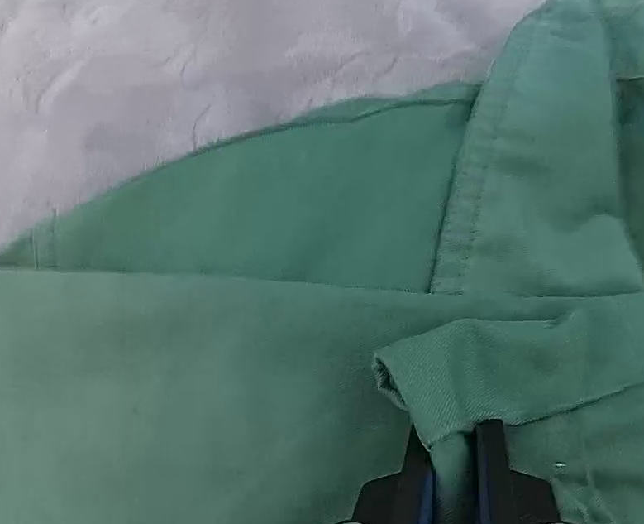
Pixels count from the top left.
Q: From where this photo was taken, how far away is the spot at (460, 484)?
A: ~9.8 centimetres.
Q: Give the depth of the spot at (493, 191) relative to the camera.
A: ~13.3 centimetres.
Q: hey which is further back, the spot at (141, 161) or the spot at (77, 400)
A: The spot at (141, 161).
